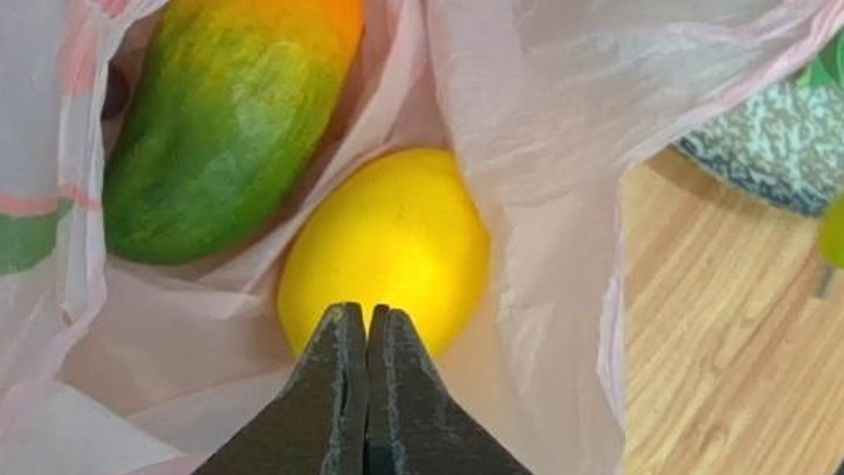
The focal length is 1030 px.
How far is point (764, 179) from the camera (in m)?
0.409
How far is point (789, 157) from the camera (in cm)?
42.0
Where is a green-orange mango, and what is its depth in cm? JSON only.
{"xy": [231, 98], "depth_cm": 32.7}
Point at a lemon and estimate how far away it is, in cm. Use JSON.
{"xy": [382, 246], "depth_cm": 33.0}
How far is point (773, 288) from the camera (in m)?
0.429
